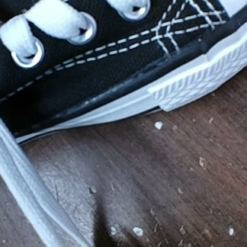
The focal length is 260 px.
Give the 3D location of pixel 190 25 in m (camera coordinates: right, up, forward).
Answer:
(0.019, 0.027, 0.066)

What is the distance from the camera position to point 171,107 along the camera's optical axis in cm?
8.8

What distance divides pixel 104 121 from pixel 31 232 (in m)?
0.063

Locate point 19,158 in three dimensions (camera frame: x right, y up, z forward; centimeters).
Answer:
(-3.1, -1.0, 7.2)

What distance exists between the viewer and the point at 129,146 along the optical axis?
0.103 meters

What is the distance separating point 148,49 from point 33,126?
0.146ft

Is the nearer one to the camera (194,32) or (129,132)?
(194,32)

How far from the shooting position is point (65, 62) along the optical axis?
7.1 centimetres

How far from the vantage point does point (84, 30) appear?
2.65 inches

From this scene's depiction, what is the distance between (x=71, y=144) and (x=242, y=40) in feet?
0.258

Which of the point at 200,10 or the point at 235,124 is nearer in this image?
the point at 200,10

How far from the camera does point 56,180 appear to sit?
10.8 cm

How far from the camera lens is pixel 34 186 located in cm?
7.6

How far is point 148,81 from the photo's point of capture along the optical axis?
0.075 m

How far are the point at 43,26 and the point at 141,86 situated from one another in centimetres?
3.3

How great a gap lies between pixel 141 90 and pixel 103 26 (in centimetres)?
2.2

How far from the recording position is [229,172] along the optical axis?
0.090m

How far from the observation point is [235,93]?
0.311 feet

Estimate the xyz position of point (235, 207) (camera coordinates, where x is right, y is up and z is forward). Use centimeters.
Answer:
(4.2, -3.1, 8.6)

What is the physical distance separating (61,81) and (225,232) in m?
0.078

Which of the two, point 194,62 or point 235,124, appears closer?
point 194,62
